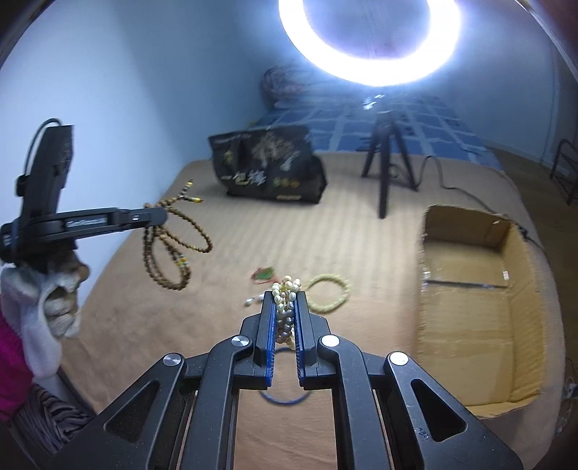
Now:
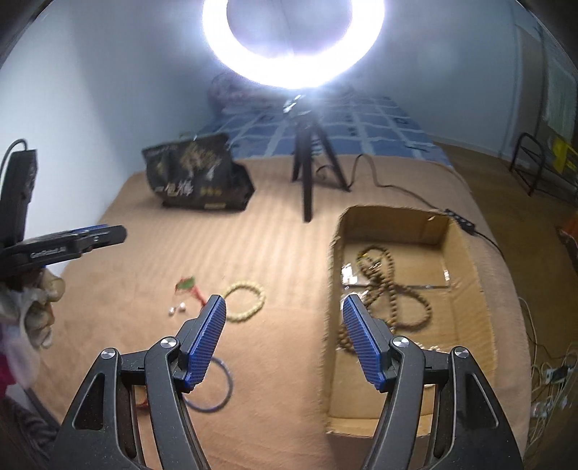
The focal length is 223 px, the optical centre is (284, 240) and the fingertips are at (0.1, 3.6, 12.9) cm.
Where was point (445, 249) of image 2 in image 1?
[504, 252]
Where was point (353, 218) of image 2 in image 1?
[431, 217]
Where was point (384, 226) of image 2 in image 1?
[455, 226]
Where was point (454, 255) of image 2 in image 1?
[513, 258]
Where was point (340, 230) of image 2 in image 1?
[424, 227]
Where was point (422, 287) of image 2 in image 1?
[486, 286]
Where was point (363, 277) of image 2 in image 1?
[439, 274]
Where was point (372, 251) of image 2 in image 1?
[445, 249]
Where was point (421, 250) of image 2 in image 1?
[485, 251]
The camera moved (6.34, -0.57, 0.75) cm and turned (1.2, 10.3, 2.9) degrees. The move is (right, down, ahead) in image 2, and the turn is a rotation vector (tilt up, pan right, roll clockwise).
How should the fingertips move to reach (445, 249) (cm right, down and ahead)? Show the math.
Same point in image 1: (504, 252)
Lens distortion: too large to triangulate
Depth ≈ 26.2 cm
Right of the camera ≈ 23.4 cm
Down from the camera ≈ 1.4 cm
Offset = (right, down, depth) - fingertips = (23.4, 1.4, 26.2) - (0.1, 3.6, 12.9) = (23.3, -2.2, 13.3) cm
If I closed now, would that point be between the fingertips? no
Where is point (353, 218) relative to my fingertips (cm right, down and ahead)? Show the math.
Same point in image 1: (431, 217)
Lens distortion: too large to triangulate
Depth ≈ 29.4 cm
Right of the camera ≈ 9.4 cm
Down from the camera ≈ -3.0 cm
Offset = (right, down, depth) - fingertips = (9.4, -3.0, 29.4) - (0.1, 3.6, 12.9) = (9.3, -6.6, 16.5) cm
If I closed now, would that point be between the fingertips? no
